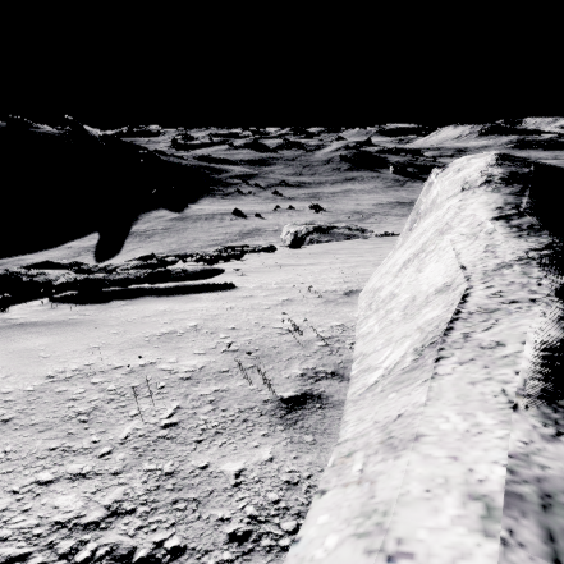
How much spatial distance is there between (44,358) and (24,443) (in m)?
1.05

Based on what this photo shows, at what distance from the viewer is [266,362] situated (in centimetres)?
268

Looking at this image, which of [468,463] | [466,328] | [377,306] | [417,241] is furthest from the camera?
[417,241]

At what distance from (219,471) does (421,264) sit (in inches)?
102

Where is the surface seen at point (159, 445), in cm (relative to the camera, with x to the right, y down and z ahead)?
(-54, 71, 172)

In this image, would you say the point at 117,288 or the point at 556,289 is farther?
the point at 117,288

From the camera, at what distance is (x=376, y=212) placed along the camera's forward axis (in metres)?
75.6

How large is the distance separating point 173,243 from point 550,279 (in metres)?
50.3

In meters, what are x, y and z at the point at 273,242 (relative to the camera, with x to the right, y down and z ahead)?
(-1.29, -4.55, 47.39)

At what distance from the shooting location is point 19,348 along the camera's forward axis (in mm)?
2797

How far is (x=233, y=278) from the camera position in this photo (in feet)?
21.1

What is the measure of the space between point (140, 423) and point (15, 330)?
2.20 meters

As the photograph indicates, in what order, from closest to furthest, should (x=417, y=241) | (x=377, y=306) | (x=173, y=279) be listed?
1. (x=377, y=306)
2. (x=417, y=241)
3. (x=173, y=279)

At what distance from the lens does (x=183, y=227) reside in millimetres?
59127

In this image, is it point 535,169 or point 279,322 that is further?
point 535,169

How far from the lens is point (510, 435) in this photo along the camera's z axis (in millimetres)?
1458

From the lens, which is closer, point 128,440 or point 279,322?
point 128,440

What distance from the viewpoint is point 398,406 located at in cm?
187

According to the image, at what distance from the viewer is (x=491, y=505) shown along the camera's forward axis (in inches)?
46.8

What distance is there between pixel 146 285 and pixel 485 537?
5299 millimetres

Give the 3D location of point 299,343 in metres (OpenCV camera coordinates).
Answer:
(0.11, 0.45, 3.06)

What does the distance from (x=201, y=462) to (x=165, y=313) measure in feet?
7.95

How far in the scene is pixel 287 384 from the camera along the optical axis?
93.4 inches
